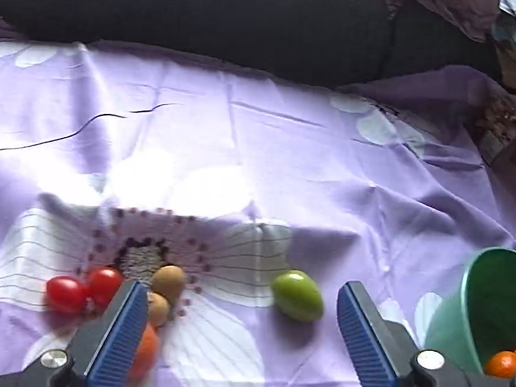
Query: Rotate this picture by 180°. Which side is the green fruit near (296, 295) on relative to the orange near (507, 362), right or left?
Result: Right.
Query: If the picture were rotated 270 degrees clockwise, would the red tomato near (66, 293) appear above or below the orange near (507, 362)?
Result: Below.
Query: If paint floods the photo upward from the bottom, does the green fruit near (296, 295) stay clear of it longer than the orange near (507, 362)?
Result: Yes.
